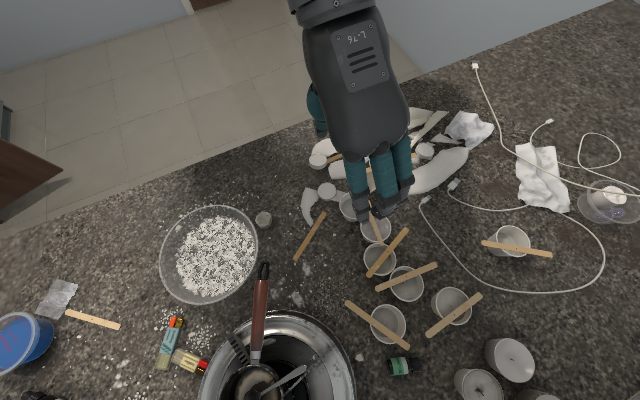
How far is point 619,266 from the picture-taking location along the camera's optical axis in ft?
1.457

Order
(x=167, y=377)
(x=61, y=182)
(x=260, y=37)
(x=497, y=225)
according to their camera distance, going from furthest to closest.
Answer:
(x=260, y=37), (x=61, y=182), (x=497, y=225), (x=167, y=377)

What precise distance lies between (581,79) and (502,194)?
16.66 inches

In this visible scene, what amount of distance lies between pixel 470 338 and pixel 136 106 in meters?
2.118

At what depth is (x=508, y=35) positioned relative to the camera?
109.3 cm

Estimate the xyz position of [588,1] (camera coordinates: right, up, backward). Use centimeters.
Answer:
(91.1, 67.4, -82.7)

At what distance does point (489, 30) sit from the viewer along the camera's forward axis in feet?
3.802

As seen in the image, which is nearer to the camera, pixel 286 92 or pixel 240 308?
pixel 240 308

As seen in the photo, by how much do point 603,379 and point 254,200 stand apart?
662 millimetres

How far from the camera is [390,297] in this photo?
0.438 m

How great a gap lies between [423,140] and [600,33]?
25.29 inches

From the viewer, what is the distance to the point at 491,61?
653mm

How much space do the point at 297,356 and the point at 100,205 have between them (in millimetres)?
522

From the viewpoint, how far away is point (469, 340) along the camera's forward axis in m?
0.408

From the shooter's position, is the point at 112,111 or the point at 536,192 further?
the point at 112,111

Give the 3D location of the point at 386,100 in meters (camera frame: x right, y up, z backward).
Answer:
(0.048, 0.072, -0.176)

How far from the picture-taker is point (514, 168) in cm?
52.8

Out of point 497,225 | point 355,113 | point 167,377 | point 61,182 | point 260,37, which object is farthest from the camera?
point 260,37

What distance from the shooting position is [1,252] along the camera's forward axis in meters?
0.498

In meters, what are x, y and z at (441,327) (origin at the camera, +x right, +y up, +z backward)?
(0.188, -0.197, -0.377)

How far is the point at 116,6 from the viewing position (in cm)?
179.3

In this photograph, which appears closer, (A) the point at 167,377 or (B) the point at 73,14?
(A) the point at 167,377

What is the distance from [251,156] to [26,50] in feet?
8.334
